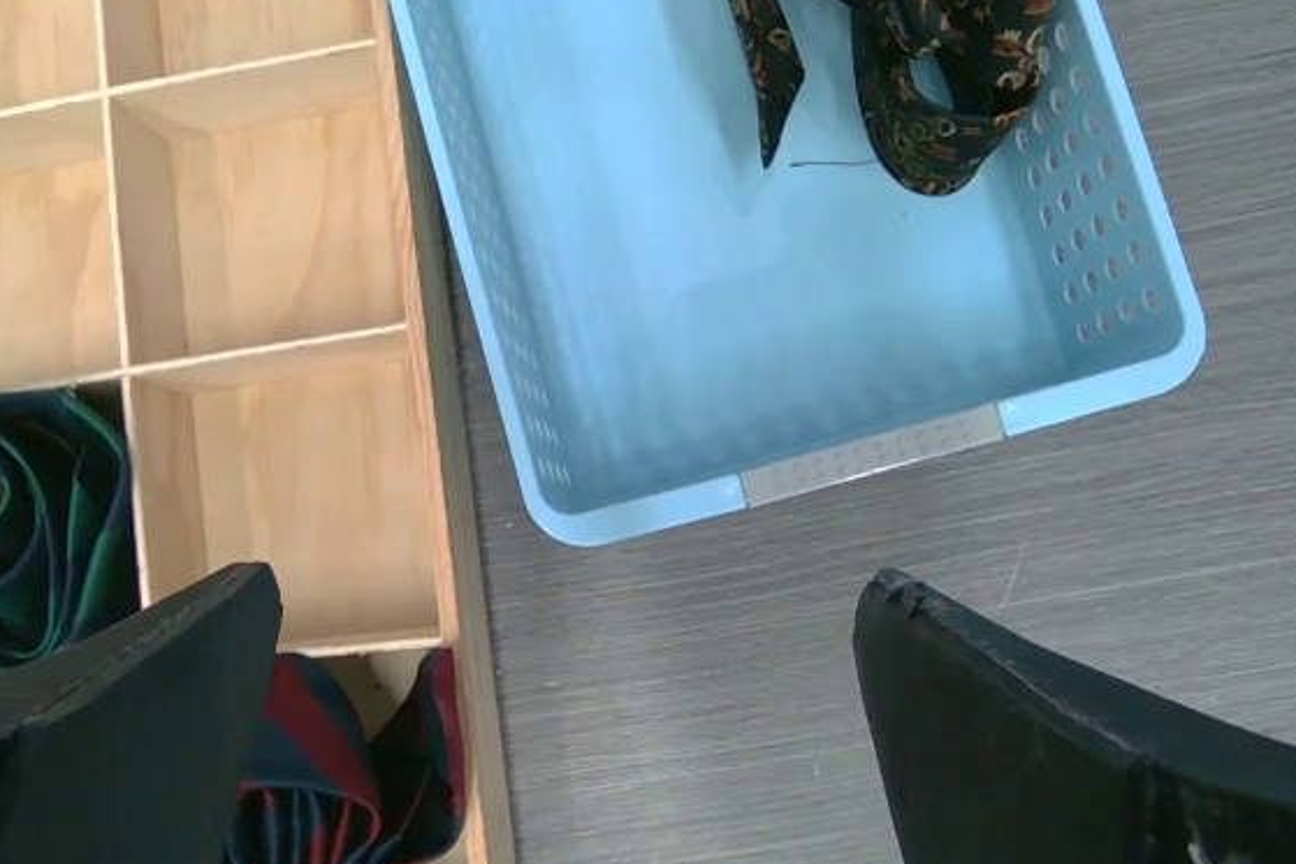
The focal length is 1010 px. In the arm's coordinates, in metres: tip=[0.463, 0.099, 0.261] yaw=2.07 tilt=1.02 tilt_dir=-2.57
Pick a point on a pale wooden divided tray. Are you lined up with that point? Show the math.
Pale wooden divided tray: at (135, 181)
Where the gripper would land, going straight down: (642, 599)
Gap right in the picture ≈ -0.192 m
Gap up in the picture ≈ 0.160 m
Picture right, in the arm's axes = (cos(yaw), sin(yaw)) = (cos(2.07), sin(2.07)) = (-0.479, 0.878)
Picture up, in the arm's axes = (-sin(yaw), cos(yaw)) = (-0.878, -0.479)
Move = gap right * picture right + gap up * picture up = -0.192 * (-0.479, 0.878) + 0.160 * (-0.878, -0.479) = (-0.049, -0.245) m
Goal = tip + move = (0.463, 0.099) + (-0.049, -0.245) = (0.414, -0.146) m
Length of the move = sqrt((-0.049)^2 + (-0.245)^2) = 0.250 m
Lined up (within 0.02 m)? 0.250 >= 0.02, so no
